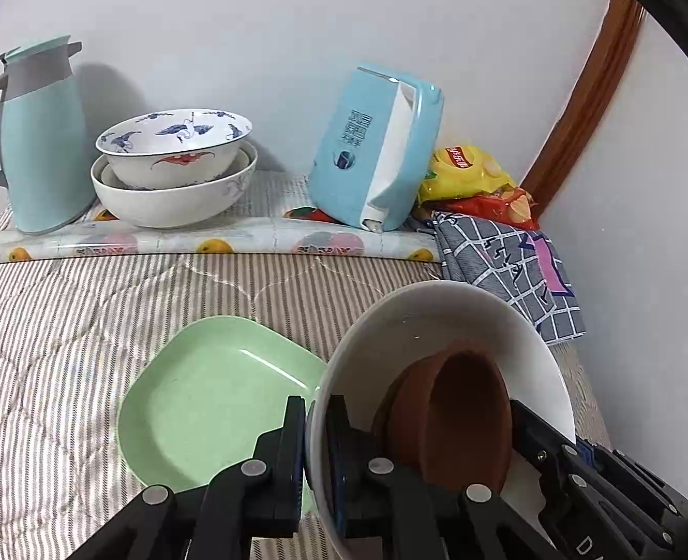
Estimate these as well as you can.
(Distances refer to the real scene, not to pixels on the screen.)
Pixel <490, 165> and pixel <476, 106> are 121 mm apart.
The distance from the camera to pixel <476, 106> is 463 mm.
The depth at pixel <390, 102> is 302 mm.
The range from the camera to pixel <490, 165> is 450 mm.
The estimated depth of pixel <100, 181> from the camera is 250 mm.
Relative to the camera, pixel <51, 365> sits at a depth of 178 mm.
